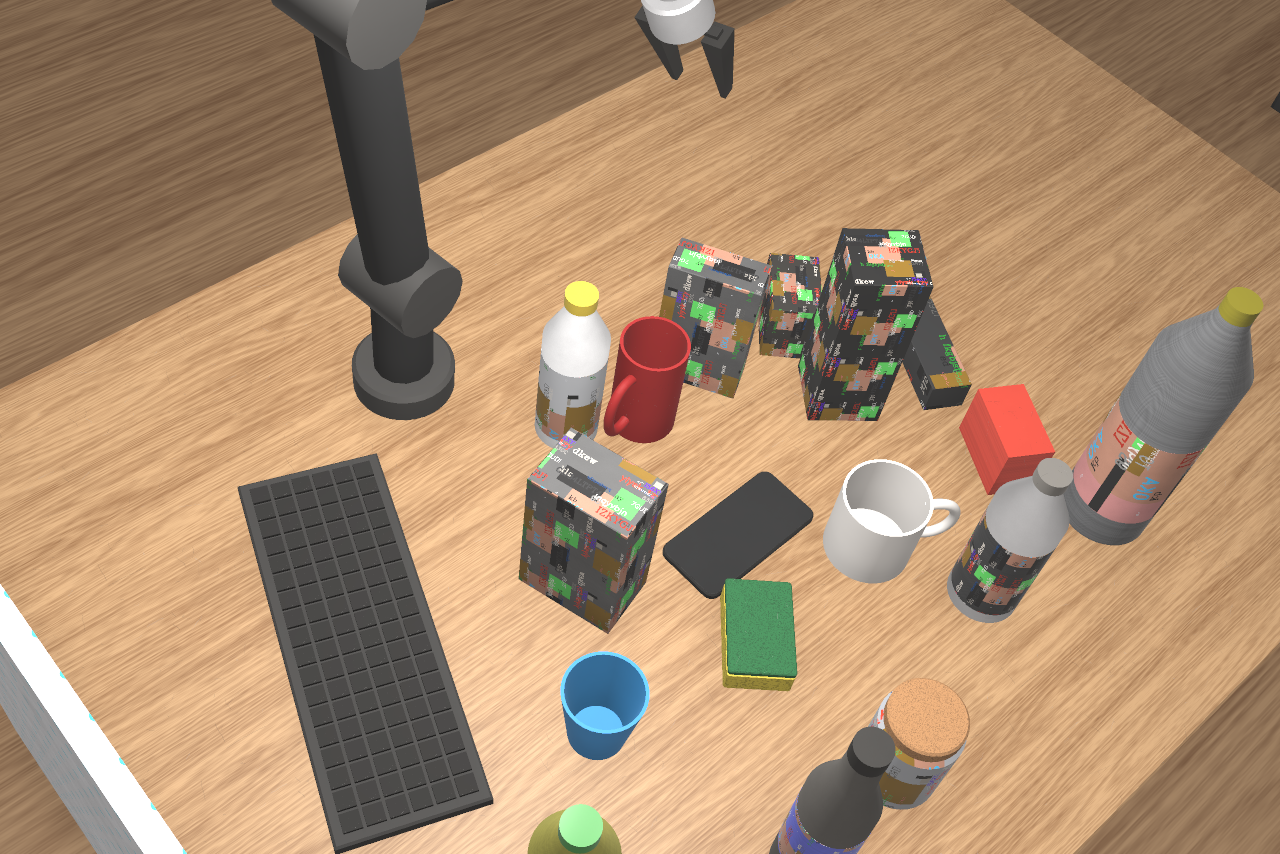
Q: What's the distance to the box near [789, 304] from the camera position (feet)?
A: 4.6 ft
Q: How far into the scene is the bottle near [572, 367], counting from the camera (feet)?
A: 4.1 ft
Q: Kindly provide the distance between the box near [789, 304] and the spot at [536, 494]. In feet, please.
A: 1.3 ft
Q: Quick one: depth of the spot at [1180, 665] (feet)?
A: 4.3 ft
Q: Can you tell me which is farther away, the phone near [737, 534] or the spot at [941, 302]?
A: The spot at [941, 302]
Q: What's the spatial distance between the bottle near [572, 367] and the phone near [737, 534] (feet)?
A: 0.7 ft
